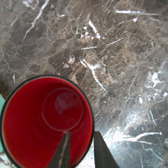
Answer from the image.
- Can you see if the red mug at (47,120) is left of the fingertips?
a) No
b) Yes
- b) Yes
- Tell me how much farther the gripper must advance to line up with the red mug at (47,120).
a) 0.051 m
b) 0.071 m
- a) 0.051 m
